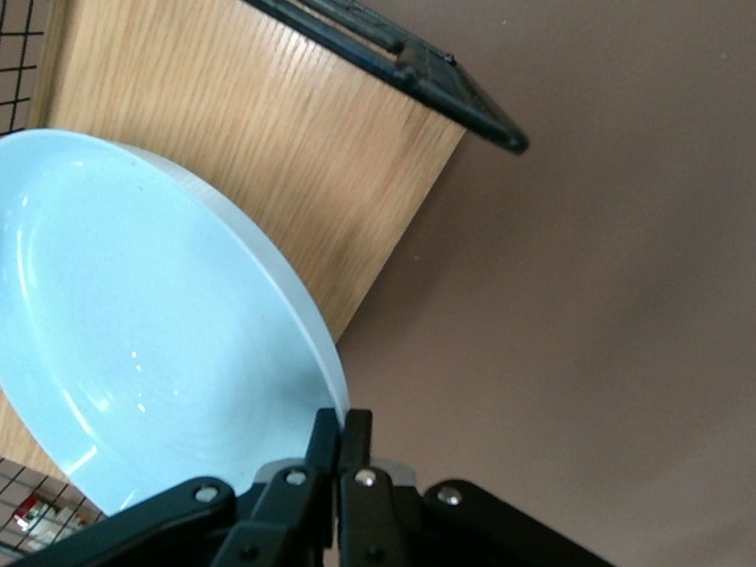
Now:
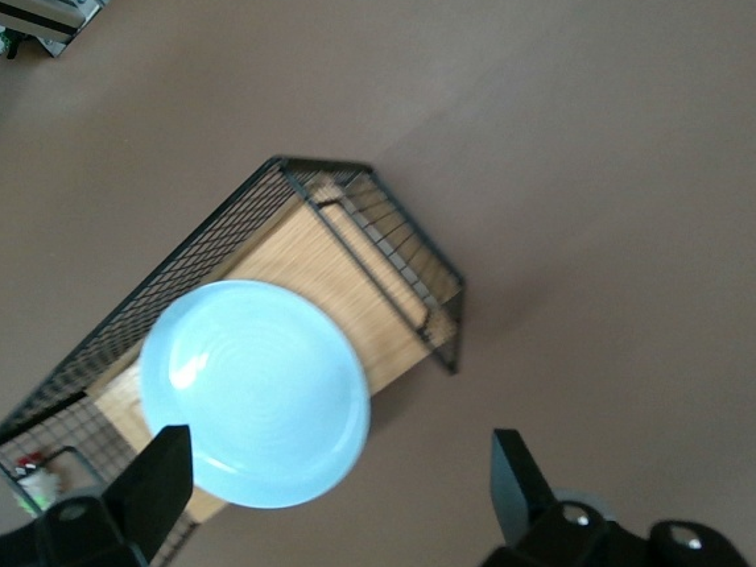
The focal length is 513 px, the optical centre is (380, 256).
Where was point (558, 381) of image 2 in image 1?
[629, 167]
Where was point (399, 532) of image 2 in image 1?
[478, 430]
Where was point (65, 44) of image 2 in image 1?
out of view
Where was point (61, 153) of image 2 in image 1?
out of view
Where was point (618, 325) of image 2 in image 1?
[699, 46]
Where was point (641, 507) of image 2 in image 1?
out of view
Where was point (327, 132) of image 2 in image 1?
out of view
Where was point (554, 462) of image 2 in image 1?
[652, 277]
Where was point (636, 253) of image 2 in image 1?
out of view
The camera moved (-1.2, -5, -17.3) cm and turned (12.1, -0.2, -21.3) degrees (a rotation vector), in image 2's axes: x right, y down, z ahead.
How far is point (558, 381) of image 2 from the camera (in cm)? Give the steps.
Same point in image 1: (629, 167)
Lens distortion: small
Without the rotation = (629, 167) rotated by (-12.1, 0.2, 21.3) degrees = (628, 371)
Shift in x = 628 - 558 = 70 px
Pixels from centre = 628 - 380 = 248 px
Depth = (focal length * move right - pixels from centre * move ahead) / shift = (513 * (-1.2) - 248 * (-17.3)) / 70 = (-615.6 - (-4290.4)) / 70 = 3674.8 / 70 = 52.5 cm
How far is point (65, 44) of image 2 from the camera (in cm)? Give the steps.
Same point in image 1: out of view, so can't triangulate
Estimated depth: about 55.4 cm
